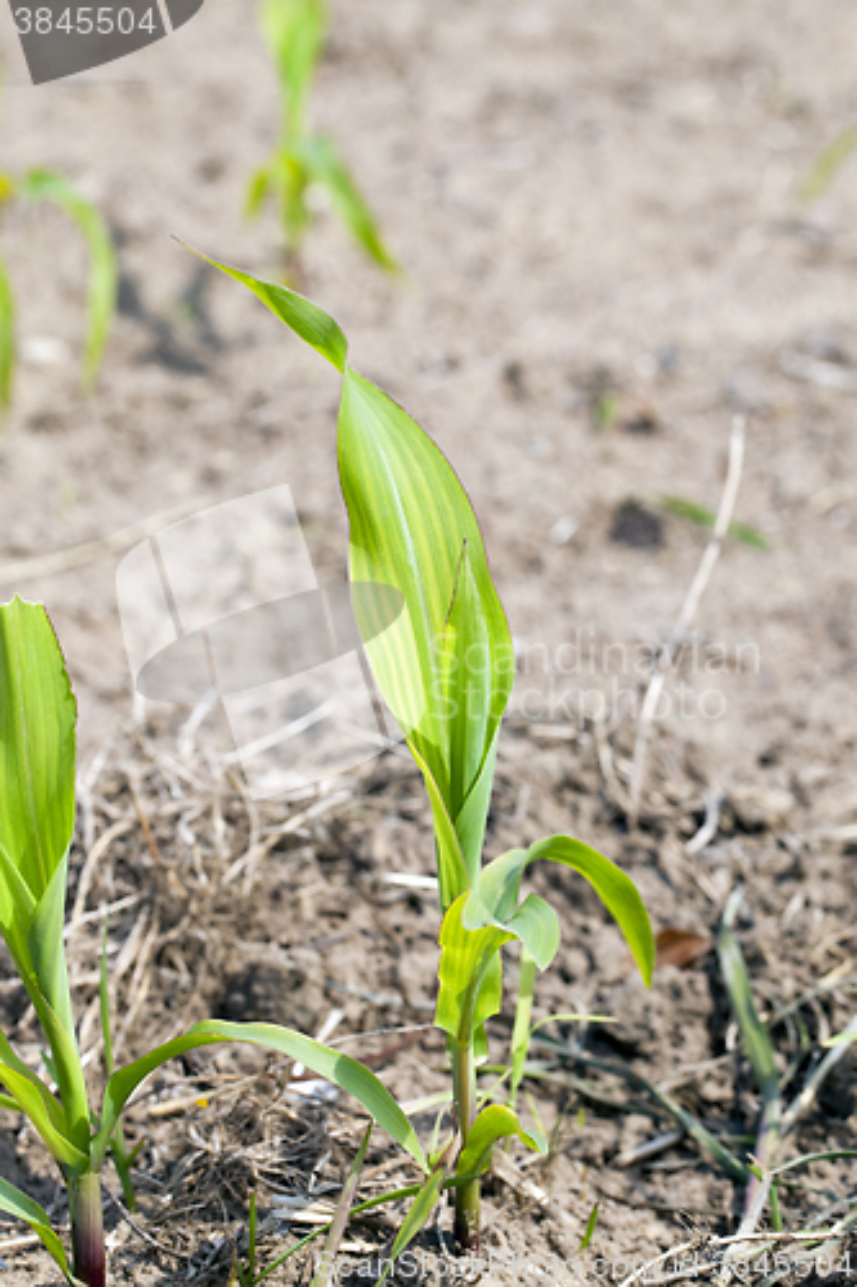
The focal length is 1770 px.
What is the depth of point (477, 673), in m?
0.353
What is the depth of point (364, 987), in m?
0.468
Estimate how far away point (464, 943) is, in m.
0.346
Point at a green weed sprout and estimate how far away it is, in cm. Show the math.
Position in the image: (449, 732)
Endpoints: (317, 307), (472, 1241)
Apparent size = sqrt((472 - 317)^2 + (1241 - 307)^2) = 947 px
True size ≈ 19.0 cm
Distance from the camera = focal length * true size / apparent size = 1770 * 19.0 / 947 = 35.5 cm
